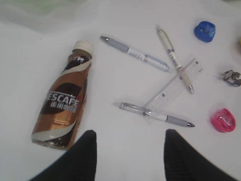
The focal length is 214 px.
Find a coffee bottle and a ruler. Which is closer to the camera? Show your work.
Coffee bottle: at (63, 107), depth ≈ 29.1 cm
Ruler: at (174, 89), depth ≈ 39.0 cm
Depths: 29.1 < 39.0
Closer: coffee bottle
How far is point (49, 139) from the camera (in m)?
0.276
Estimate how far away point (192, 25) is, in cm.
45.4
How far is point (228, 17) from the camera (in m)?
0.483
